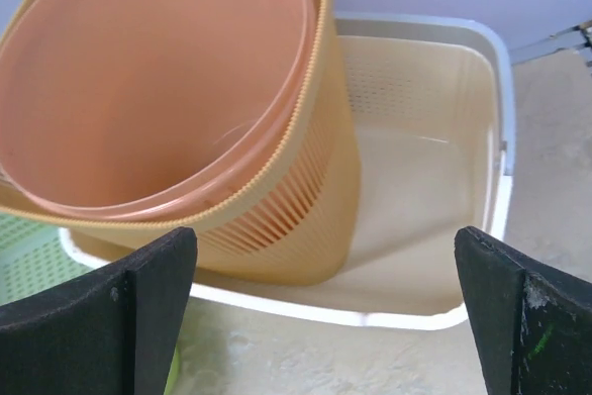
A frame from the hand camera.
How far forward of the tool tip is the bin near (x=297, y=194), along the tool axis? About 10.2cm along the axis.
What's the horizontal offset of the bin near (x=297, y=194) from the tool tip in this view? From here, 2.0cm to the left.
